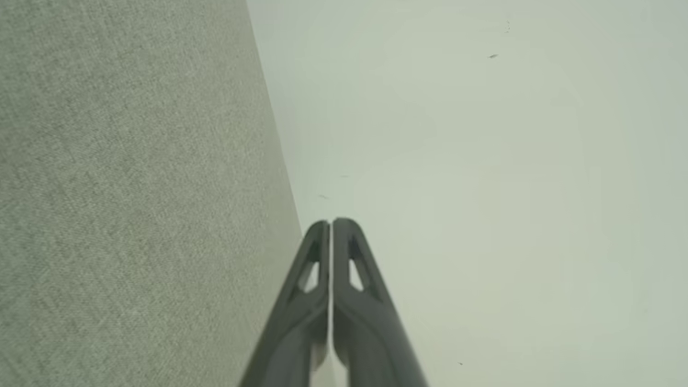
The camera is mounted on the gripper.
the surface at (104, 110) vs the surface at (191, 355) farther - The surface at (191, 355).
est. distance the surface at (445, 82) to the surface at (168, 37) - 35.8cm.
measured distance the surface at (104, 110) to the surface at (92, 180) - 3.5cm.
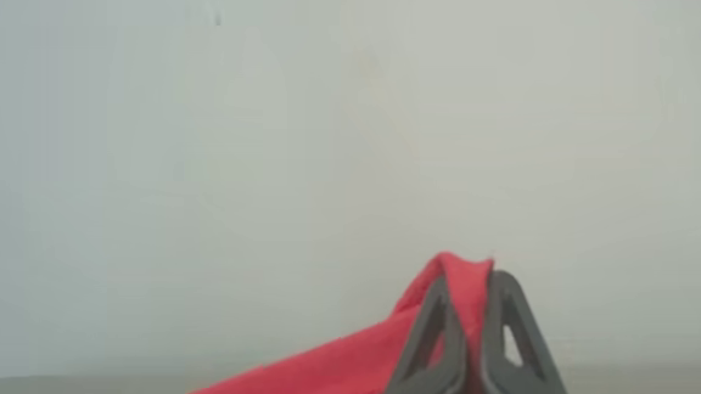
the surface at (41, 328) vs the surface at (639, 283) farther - The surface at (41, 328).
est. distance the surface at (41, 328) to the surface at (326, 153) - 43.6cm.
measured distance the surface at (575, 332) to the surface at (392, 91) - 25.9cm.
